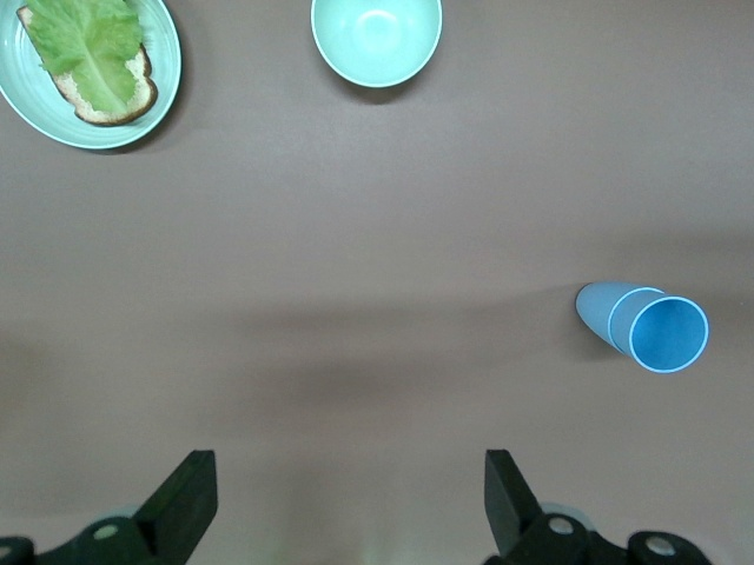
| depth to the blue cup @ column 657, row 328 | 20.4 in. |
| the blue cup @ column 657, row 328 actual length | 5.8 in. |
